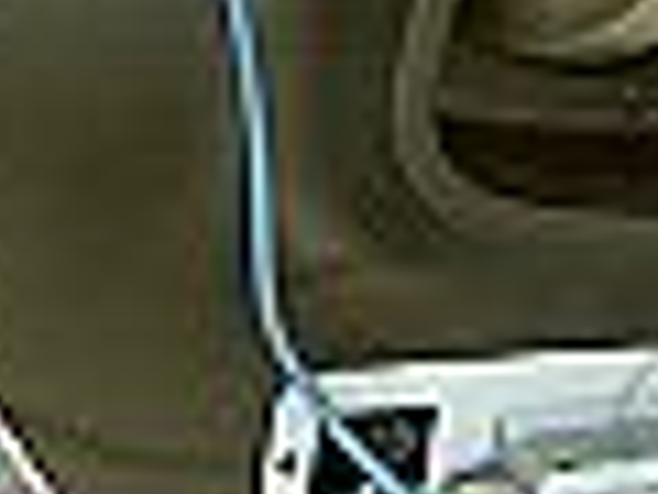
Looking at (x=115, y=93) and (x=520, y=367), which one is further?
(x=520, y=367)

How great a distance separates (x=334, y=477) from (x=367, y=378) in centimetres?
2.9

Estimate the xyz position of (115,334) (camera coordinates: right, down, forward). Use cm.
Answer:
(-4.9, 2.0, 23.2)

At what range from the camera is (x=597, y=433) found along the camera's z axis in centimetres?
30.1

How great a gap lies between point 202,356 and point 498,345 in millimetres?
91

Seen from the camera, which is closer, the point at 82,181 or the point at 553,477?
the point at 82,181

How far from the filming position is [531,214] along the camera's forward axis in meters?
0.244

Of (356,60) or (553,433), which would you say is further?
(553,433)

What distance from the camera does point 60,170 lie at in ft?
0.705

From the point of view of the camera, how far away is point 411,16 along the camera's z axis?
0.210 m

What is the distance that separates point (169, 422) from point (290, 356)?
1.46 inches

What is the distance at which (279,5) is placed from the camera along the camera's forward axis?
0.223 metres

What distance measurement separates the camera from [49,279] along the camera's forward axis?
22.1cm

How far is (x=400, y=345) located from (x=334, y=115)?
0.233 feet

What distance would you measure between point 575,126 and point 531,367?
0.282ft

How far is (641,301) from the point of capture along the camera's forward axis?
307 mm

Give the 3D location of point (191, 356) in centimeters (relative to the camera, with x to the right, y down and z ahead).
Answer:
(-3.3, 2.7, 24.3)

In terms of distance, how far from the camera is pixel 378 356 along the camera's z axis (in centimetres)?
26.8

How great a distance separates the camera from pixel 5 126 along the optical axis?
0.207 metres

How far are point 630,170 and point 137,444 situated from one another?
168mm

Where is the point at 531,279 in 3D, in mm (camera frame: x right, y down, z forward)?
(59, 10, 283)
